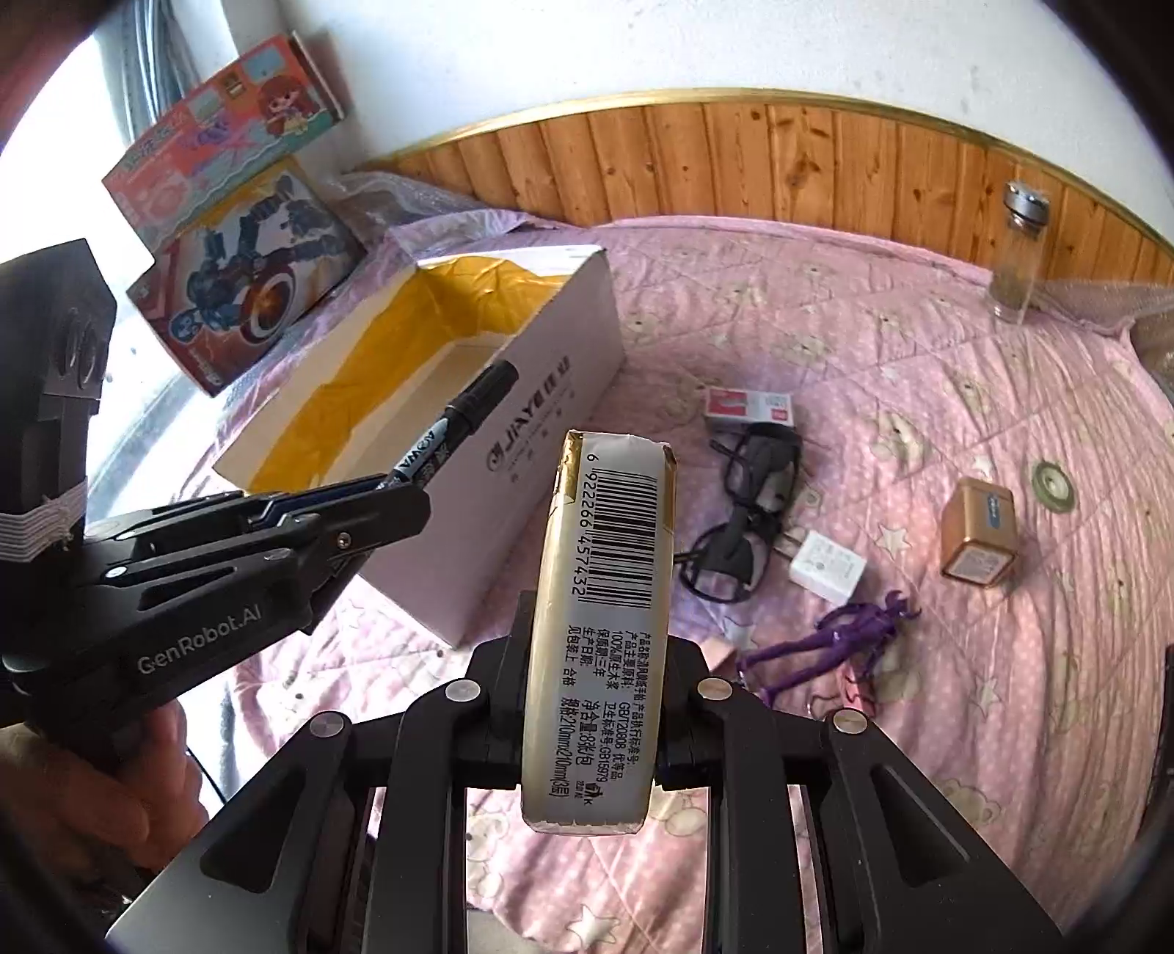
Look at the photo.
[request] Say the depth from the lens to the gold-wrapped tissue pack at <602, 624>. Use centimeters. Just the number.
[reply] 8
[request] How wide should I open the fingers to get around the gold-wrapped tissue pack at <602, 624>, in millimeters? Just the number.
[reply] 24
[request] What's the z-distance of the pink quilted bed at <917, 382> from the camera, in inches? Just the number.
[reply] 13
